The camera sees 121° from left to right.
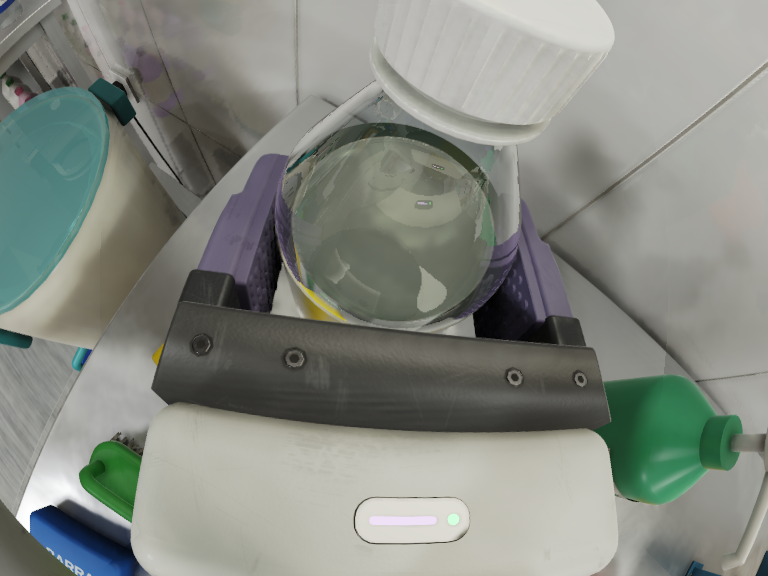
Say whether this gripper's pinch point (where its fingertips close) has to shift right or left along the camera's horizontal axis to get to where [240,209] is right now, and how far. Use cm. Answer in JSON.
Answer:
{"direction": "left", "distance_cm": 4.0}

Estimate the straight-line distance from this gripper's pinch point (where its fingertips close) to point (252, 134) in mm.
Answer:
466

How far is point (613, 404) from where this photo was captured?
0.631 ft

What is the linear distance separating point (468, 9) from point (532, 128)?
25 mm

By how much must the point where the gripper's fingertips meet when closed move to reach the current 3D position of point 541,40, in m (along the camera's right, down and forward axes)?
(0.015, 0.001, -0.099)

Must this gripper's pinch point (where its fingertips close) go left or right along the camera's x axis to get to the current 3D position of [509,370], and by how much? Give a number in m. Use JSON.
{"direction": "right", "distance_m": 0.024}

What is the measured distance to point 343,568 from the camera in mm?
43

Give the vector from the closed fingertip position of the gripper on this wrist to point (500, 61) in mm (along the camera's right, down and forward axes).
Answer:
(11, 2, -95)

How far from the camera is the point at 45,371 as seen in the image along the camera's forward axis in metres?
0.908

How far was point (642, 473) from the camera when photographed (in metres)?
0.151

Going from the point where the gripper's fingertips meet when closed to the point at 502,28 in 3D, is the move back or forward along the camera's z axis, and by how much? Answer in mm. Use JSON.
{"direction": "back", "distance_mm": 99}

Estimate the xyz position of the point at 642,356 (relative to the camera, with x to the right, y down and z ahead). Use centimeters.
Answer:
(27.3, 7.2, 31.0)

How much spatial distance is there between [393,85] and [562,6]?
0.087 ft

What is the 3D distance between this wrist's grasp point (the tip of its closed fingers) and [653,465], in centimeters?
19.8

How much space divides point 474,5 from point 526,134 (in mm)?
25

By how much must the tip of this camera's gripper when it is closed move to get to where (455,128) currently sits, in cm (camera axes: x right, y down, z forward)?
(0.8, 0.5, -8.2)

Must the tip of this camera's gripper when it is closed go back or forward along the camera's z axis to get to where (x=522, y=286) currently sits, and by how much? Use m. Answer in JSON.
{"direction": "back", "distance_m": 0.031}

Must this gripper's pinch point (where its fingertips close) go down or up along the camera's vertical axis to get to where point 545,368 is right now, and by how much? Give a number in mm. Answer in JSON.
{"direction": "down", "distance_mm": 45}

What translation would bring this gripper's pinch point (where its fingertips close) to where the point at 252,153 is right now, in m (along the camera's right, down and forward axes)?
(-0.120, -0.093, 0.166)

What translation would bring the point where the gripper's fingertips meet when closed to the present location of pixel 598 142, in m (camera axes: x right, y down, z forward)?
(0.149, -0.075, 0.081)
